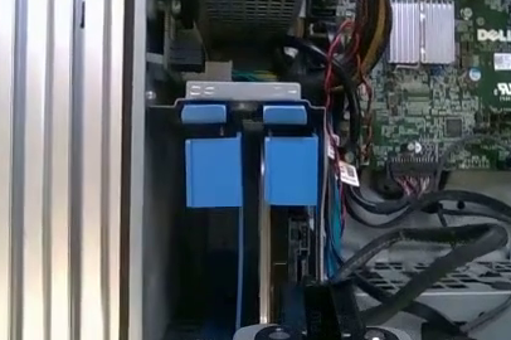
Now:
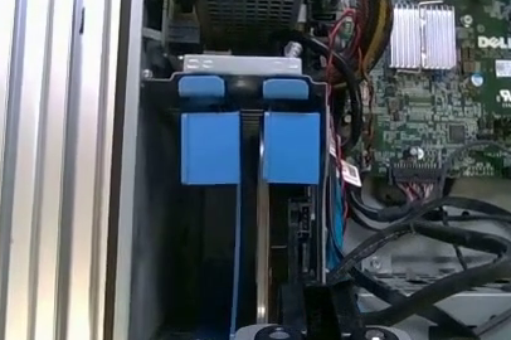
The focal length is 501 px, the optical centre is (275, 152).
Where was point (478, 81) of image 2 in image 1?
[476, 75]
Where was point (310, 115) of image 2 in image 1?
[308, 139]
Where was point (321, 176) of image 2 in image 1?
[319, 195]
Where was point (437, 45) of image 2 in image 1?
[436, 40]
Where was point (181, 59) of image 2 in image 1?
[184, 81]
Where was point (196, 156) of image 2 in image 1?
[200, 181]
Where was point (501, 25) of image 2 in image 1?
[501, 18]
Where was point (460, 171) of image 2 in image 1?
[455, 164]
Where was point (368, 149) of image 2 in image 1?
[367, 144]
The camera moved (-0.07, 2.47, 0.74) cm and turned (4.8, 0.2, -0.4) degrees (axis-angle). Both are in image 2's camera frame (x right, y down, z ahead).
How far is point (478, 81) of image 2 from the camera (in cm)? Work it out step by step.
Match in image 1: (476, 75)
Lens distortion: small
With the camera's turn undone = (476, 75) rotated by (-4.8, -0.2, 0.4) degrees = (473, 119)
Shift in y = 119 - 81 = 38 px
Pixels from centre = 119 - 152 = -33 px
Depth = (focal length · move down - pixels from centre · move ahead) / shift = (501 · 2.47 - (-33) · 0.74) / 38 = (1237.47 - (-24.42)) / 38 = 1261.89 / 38 = 33.2 cm
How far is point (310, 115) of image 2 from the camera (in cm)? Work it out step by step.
Match in image 1: (308, 139)
Lens distortion: small
With the camera's turn undone = (308, 139) rotated by (-4.8, -0.2, 0.4) degrees = (306, 181)
Shift in y = 181 - 115 = 66 px
Pixels from centre = 181 - 152 = 29 px
Depth = (focal length · move down - pixels from centre · move ahead) / shift = (501 · 2.47 - 29 · 0.74) / 66 = (1237.47 - 21.46) / 66 = 1216.01 / 66 = 18.4 cm
